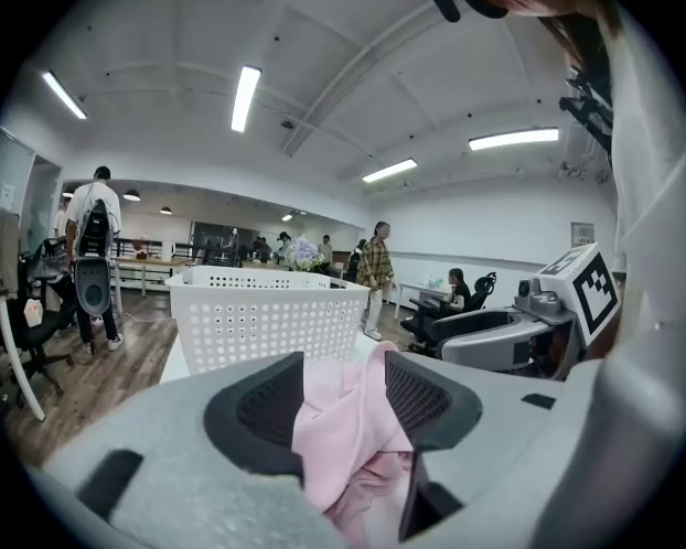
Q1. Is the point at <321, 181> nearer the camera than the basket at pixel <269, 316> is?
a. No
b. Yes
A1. a.

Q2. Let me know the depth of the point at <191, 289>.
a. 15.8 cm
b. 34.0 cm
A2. a.

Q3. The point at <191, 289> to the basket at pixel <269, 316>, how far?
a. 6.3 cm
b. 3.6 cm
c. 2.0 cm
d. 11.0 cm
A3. d.

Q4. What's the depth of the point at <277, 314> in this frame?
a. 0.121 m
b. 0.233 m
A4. b.

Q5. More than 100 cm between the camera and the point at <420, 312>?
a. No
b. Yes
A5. b.

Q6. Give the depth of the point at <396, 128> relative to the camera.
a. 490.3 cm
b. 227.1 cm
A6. b.

